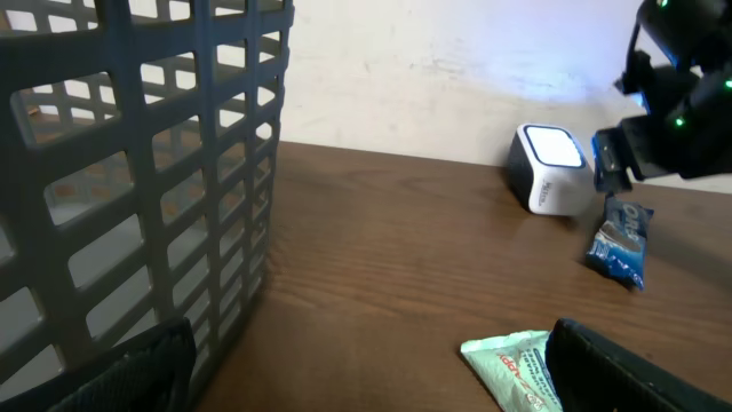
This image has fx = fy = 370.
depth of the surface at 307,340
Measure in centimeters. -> Approximately 29.1 centimeters.
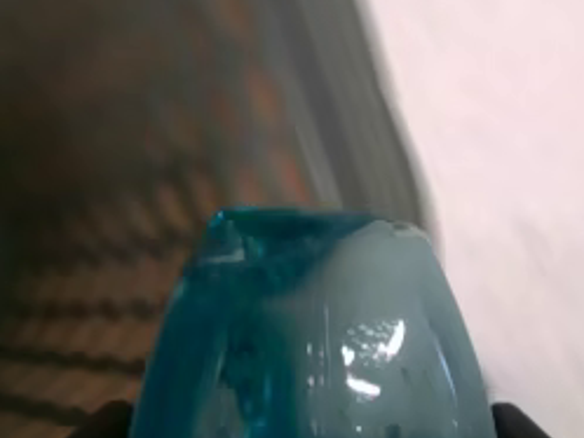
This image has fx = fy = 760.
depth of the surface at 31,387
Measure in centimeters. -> Approximately 36.3 centimeters.
